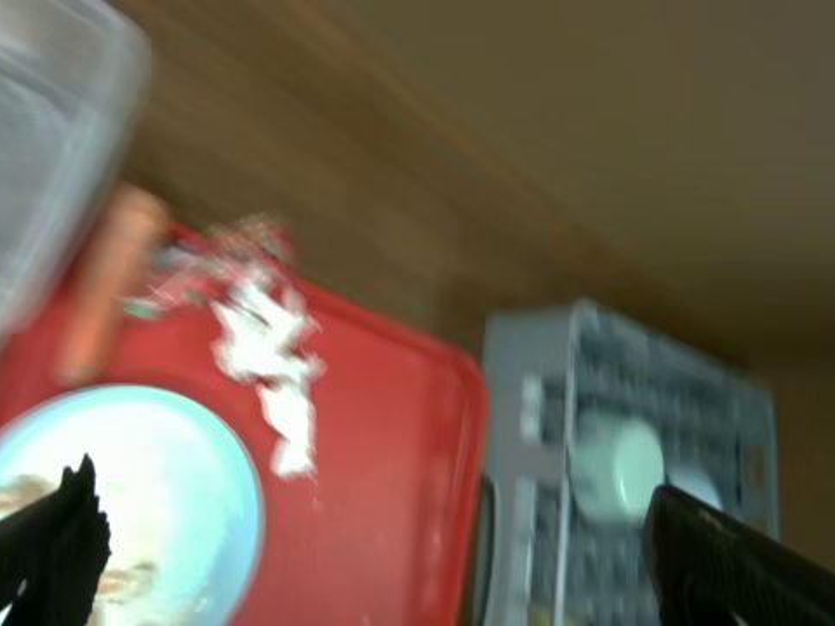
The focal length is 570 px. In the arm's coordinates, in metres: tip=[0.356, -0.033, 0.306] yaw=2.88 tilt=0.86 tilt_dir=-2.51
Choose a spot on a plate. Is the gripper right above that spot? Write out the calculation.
Plate: pixel (178, 487)
Where the gripper would land: (72, 439)
Error right in the image: about 0.068 m
Error up in the image: about -0.033 m
Image right, in the arm's axes = (cos(yaw), sin(yaw)) = (cos(2.88), sin(2.88)) = (-0.966, 0.259)
Image up, in the arm's axes = (-sin(yaw), cos(yaw)) = (-0.259, -0.966)
Move = error right * image right + error up * image up = 0.068 * (-0.966, 0.259) + (-0.033) * (-0.259, -0.966) = (-0.057, 0.049) m
Goal = tip + move = (0.356, -0.033) + (-0.057, 0.049) = (0.299, 0.016) m
Length of the move = sqrt((-0.057)^2 + 0.049^2) = 0.075 m
Lined up (within 0.02 m)? 0.075 >= 0.02, so no
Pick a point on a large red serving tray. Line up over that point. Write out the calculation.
Large red serving tray: pixel (367, 522)
Where the gripper would land: (72, 439)
Error right in the image: about 0.231 m
Error up in the image: about -0.071 m
Image right, in the arm's axes = (cos(yaw), sin(yaw)) = (cos(2.88), sin(2.88)) = (-0.966, 0.259)
Image up, in the arm's axes = (-sin(yaw), cos(yaw)) = (-0.259, -0.966)
Move = error right * image right + error up * image up = 0.231 * (-0.966, 0.259) + (-0.071) * (-0.259, -0.966) = (-0.205, 0.128) m
Goal = tip + move = (0.356, -0.033) + (-0.205, 0.128) = (0.151, 0.095) m
Length of the move = sqrt((-0.205)^2 + 0.128^2) = 0.242 m
Lined up before moving (within 0.02 m)? 0.242 >= 0.02, so no
